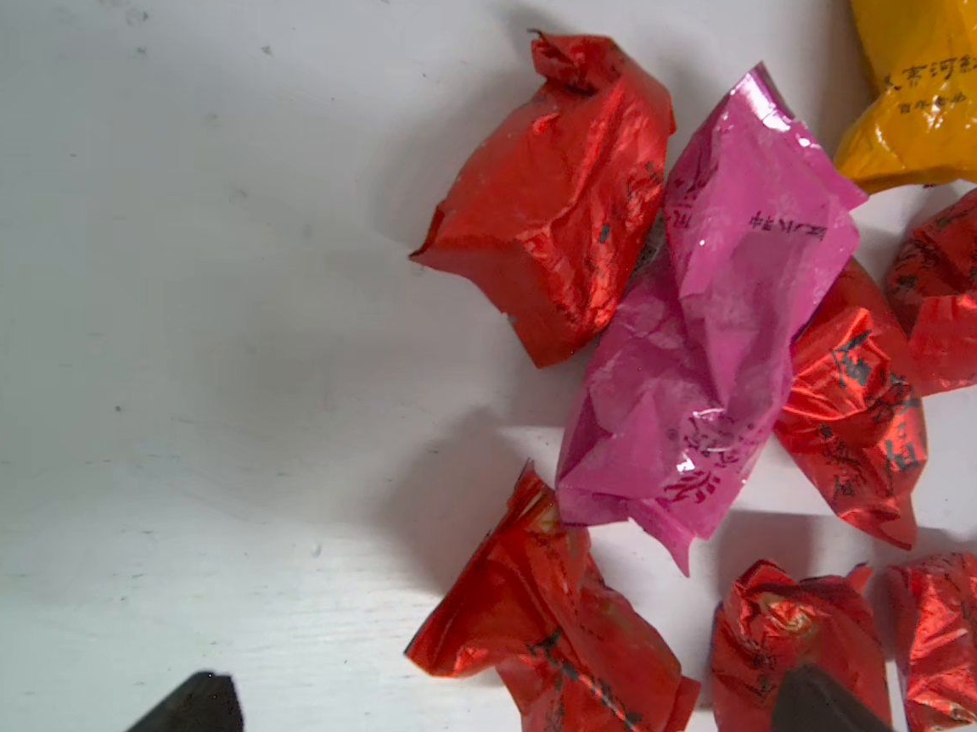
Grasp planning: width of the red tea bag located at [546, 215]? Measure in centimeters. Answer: 5.3 cm
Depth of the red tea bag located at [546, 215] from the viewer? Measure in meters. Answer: 0.138 m
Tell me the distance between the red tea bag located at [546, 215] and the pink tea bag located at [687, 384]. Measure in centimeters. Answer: 5.3 cm
